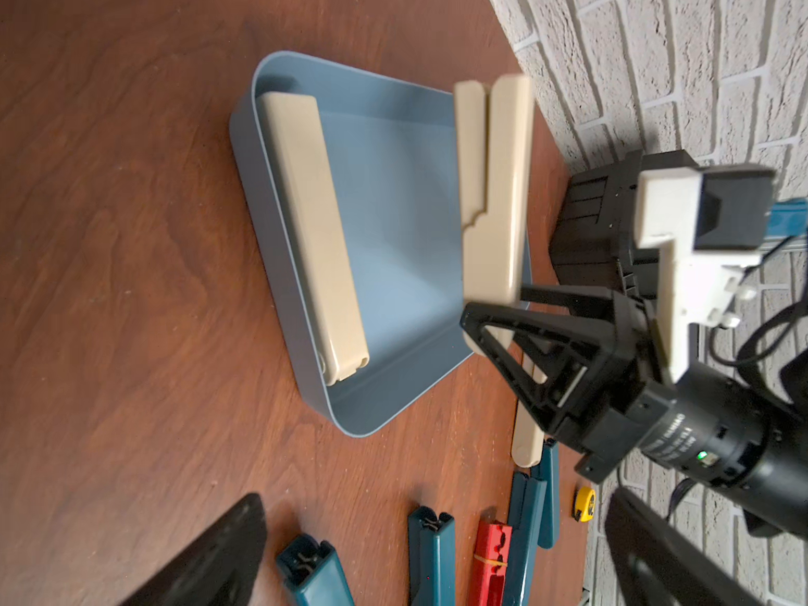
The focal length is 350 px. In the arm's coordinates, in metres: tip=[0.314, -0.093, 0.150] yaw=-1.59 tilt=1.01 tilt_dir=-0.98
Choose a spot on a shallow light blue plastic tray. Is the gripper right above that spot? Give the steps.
Shallow light blue plastic tray: pixel (387, 118)
Spot straight below the gripper: (222, 412)
Error right in the image ≈ 0.105 m
Error up in the image ≈ 0.187 m
Image right, in the arm's axes = (cos(yaw), sin(yaw)) = (cos(-1.59), sin(-1.59)) = (-0.019, -1.000)
Image up, in the arm's axes = (-sin(yaw), cos(yaw)) = (1.000, -0.019)
Move = error right × image right + error up × image up = 0.105 × (-0.019, -1.000) + 0.187 × (1.000, -0.019) = (0.185, -0.109) m
New position = tip + move = (0.314, -0.093) + (0.185, -0.109) = (0.499, -0.202) m
Length of the move = √(0.185² + (-0.109)²) = 0.215 m
Lined up (within 0.02 m)? 0.215 ≥ 0.02, so no
